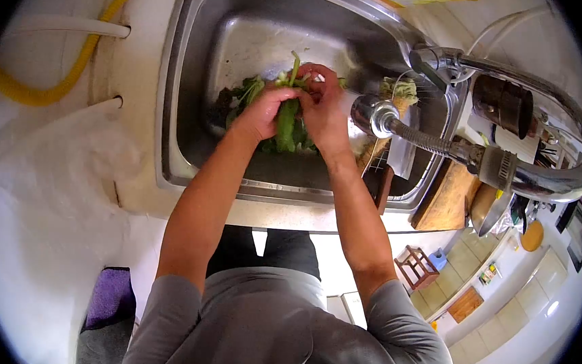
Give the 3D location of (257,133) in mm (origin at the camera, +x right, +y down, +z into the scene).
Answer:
(-57, -83, 347)

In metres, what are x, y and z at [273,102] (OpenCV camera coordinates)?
(-0.028, -0.130, 0.322)

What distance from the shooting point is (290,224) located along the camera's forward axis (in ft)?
1.547

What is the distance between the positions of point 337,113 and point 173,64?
278mm

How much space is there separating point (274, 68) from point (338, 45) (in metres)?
0.187

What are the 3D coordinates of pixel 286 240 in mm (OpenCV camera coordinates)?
(-15, 192, 669)

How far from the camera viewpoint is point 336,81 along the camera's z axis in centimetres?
30.5

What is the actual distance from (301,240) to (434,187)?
0.450 meters

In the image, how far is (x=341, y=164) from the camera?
0.310 meters

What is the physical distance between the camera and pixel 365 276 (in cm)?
33.6

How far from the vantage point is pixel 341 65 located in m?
0.504

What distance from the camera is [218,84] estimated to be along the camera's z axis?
0.465 metres

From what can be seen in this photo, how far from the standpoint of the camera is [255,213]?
17.39 inches

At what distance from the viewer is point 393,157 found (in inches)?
18.73

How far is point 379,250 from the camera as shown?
329 millimetres
